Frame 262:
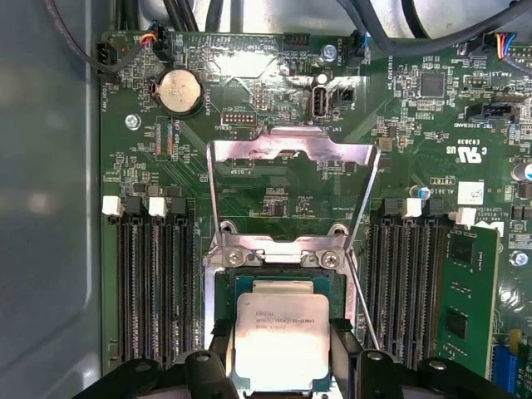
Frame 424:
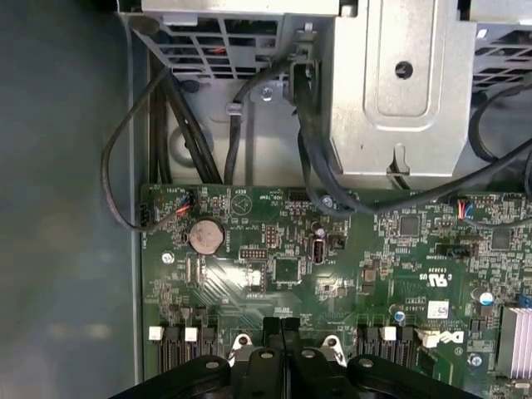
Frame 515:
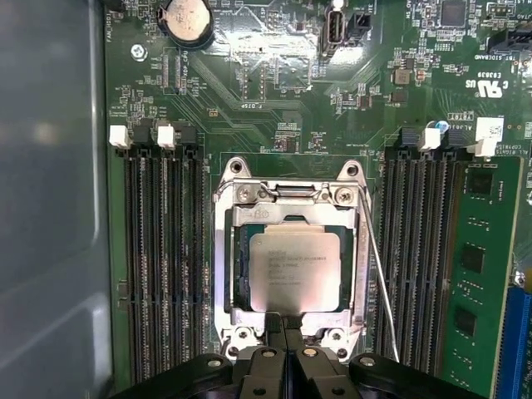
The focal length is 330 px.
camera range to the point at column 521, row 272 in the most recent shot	166mm.
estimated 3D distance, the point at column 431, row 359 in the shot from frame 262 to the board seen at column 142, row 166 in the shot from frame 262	145mm.
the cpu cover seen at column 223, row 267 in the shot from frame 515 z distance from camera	163mm.
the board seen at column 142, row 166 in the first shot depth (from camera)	162mm.
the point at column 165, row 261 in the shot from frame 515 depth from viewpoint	162mm.
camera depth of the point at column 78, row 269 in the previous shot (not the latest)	136mm.
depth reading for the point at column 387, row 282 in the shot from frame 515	164mm.
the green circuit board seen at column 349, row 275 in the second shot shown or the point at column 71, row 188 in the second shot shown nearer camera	The point at column 71, row 188 in the second shot shown.
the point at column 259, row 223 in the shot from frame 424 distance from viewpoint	199mm.
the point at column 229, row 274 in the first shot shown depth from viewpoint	162mm.
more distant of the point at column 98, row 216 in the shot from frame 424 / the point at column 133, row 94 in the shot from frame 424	The point at column 133, row 94 in the shot from frame 424.
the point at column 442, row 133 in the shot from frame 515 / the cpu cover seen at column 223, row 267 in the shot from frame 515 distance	119mm.
